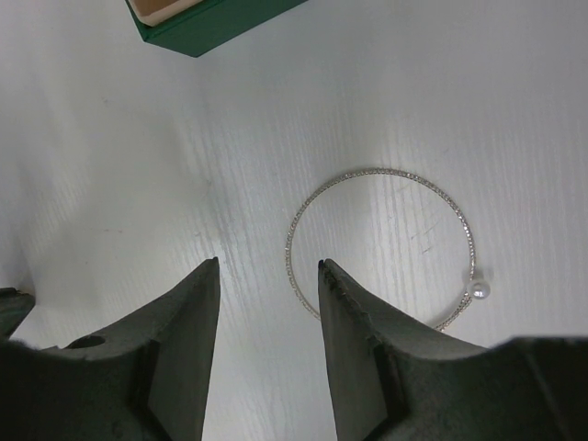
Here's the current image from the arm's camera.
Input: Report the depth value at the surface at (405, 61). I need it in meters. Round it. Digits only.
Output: 0.20
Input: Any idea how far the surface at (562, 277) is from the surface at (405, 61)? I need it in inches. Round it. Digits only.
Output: 6
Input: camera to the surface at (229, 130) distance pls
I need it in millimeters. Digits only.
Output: 219
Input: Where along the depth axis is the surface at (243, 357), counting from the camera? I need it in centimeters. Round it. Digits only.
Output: 26
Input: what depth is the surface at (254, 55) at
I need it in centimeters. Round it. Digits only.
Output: 21
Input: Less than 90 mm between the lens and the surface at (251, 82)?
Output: Nope.
